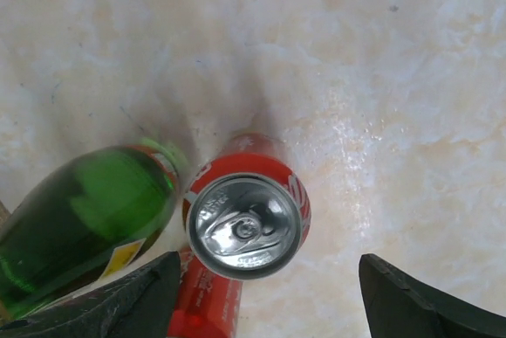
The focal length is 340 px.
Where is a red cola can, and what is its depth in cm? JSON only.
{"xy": [247, 214], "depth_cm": 15.7}
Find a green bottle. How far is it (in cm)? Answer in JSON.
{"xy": [101, 210], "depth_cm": 16.4}
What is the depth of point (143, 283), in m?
0.11
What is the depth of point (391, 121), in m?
0.26
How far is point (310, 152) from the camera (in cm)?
26.5
